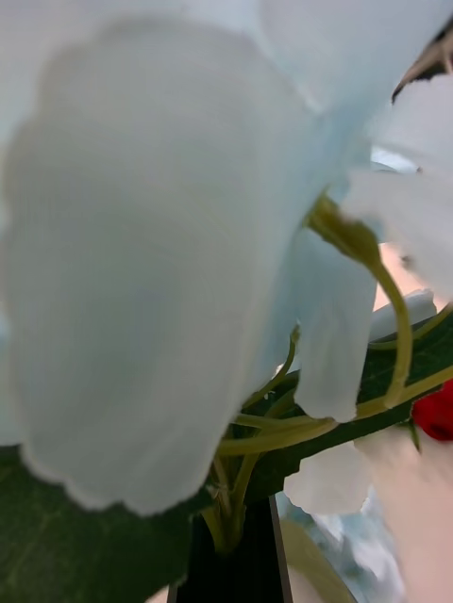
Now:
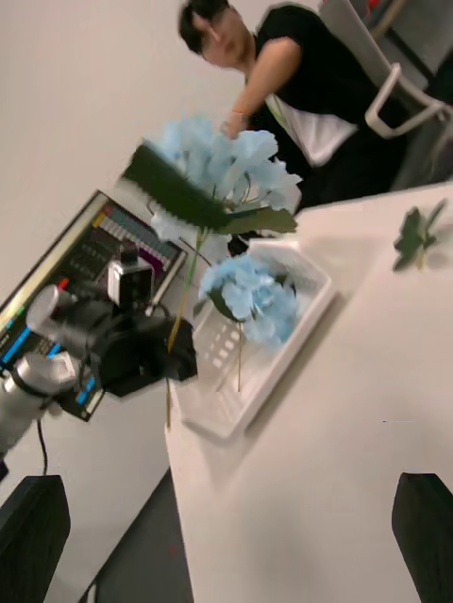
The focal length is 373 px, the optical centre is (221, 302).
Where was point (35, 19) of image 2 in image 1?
out of view
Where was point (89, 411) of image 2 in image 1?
out of view
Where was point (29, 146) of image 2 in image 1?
out of view
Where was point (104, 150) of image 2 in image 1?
out of view
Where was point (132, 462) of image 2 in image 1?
out of view
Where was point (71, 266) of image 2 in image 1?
out of view
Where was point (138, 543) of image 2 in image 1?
out of view
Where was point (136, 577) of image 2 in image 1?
out of view
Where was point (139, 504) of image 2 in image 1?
out of view
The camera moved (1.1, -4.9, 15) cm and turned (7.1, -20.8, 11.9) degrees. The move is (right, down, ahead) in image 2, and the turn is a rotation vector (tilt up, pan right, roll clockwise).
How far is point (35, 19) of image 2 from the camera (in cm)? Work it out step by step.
In image 1: out of view, so can't triangulate
Depth by eye ≈ 200.4 cm
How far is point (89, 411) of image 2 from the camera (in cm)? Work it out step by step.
In image 1: out of view, so can't triangulate
Depth by eye ≈ 187.1 cm
